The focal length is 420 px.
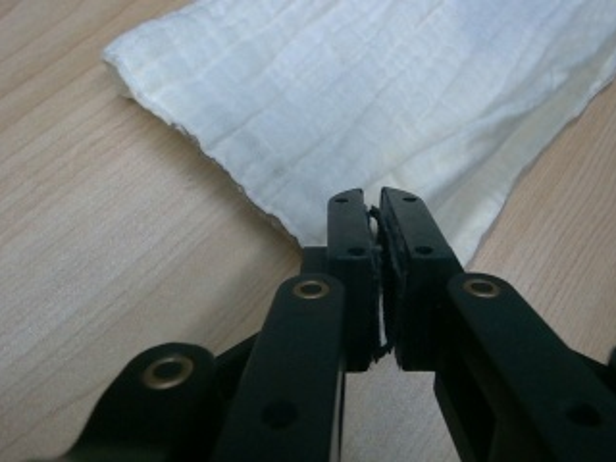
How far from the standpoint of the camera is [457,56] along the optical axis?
174 millimetres

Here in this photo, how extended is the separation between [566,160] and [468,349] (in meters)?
0.14

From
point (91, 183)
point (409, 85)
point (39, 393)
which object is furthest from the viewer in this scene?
point (409, 85)

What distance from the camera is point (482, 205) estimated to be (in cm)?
14.8

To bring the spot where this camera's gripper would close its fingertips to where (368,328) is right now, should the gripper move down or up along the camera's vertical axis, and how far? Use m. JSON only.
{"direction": "down", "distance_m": 0.017}

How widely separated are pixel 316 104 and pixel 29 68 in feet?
0.32

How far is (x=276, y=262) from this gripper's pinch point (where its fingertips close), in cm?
3.6

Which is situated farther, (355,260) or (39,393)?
(39,393)

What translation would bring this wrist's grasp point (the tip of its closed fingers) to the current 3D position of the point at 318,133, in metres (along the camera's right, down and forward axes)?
(-0.015, -0.035, 0.033)

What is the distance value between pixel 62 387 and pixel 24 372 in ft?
0.03

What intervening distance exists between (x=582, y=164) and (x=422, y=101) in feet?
0.23

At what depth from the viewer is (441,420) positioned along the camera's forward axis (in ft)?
0.39

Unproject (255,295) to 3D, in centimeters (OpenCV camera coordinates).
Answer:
(-1.5, 1.9, 12.7)

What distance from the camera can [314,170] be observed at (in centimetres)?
13.4

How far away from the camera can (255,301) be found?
126 mm

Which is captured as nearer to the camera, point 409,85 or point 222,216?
point 222,216

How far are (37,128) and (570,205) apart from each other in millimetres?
189

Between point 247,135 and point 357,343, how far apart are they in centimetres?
8.7

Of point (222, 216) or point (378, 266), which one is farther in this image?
point (222, 216)

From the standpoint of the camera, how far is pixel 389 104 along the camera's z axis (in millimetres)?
159

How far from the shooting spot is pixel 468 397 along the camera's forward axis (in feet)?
0.22

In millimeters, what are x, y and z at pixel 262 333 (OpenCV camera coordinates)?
(-7, 16, 66)

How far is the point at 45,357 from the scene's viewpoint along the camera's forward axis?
0.377 feet

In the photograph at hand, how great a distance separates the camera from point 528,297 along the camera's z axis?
0.14 meters

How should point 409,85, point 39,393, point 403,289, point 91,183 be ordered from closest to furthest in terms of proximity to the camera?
point 403,289 < point 39,393 < point 91,183 < point 409,85

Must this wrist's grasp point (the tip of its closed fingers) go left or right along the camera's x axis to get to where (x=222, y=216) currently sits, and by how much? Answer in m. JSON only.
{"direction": "left", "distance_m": 0.046}

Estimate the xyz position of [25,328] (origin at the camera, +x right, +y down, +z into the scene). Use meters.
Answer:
(-0.075, 0.026, 0.117)
